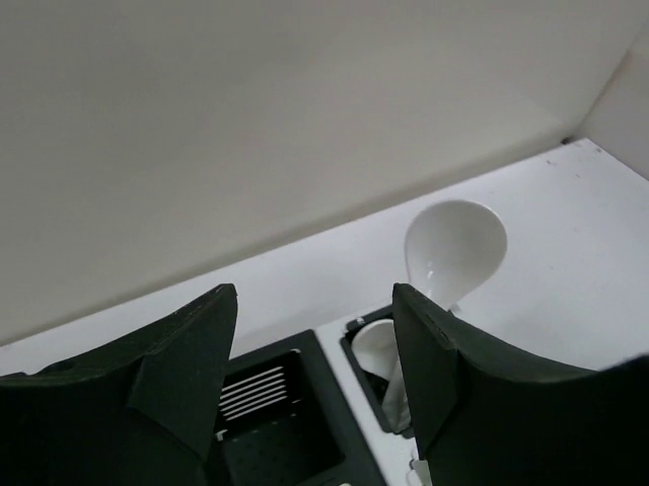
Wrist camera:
1. ok so the black holder at column 329, row 384 and the surface at column 183, row 273, which one is further away from the camera in this shot
[A] the black holder at column 329, row 384
[B] the surface at column 183, row 273
B
2. How far off is the white holder at column 375, row 346 from whoever took this picture?
[A] 176 mm
[B] 285 mm
B
3. Looking at this photo, what's the depth of the surface at column 67, row 101?
[A] 507 mm
[B] 264 mm
B
4. Which of the two, the surface at column 128, row 344 or the surface at column 441, row 298, is further from the camera?
[A] the surface at column 441, row 298
[B] the surface at column 128, row 344
A
5. Which of the two, the surface at column 156, row 99 or the surface at column 107, row 278, is further from the camera?
[A] the surface at column 107, row 278
[B] the surface at column 156, row 99
A
